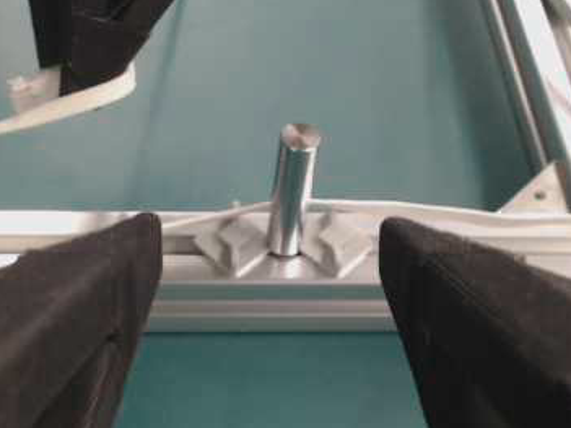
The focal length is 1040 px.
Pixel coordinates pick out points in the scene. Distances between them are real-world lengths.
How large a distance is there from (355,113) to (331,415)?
0.142 metres

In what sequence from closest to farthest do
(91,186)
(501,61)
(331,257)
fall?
(331,257)
(91,186)
(501,61)

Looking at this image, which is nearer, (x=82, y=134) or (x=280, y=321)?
(x=280, y=321)

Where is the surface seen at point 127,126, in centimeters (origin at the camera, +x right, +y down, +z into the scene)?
(-6.4, -3.5, 41.5)

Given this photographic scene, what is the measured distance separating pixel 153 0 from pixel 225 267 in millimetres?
104

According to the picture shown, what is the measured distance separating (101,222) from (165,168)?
5.7cm

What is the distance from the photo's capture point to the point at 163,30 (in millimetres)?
454

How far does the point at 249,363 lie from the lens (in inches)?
13.80

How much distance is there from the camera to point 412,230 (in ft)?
0.483

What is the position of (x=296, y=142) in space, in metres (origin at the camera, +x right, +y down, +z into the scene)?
(0.003, -0.021, 0.307)

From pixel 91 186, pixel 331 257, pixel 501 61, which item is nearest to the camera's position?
pixel 331 257

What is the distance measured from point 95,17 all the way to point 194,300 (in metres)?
0.118

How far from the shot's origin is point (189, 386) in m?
0.343

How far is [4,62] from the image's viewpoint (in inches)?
16.96

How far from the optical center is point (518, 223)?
1.198ft

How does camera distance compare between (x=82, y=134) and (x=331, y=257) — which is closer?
(x=331, y=257)

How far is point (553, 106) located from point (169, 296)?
173 millimetres

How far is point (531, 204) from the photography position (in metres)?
0.382

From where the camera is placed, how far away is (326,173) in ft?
1.343

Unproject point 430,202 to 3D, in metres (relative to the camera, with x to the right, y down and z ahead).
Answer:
(0.056, -0.004, 0.405)

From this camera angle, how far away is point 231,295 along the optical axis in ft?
1.129

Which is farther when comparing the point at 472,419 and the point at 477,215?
the point at 477,215

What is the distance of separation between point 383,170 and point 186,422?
0.136 metres
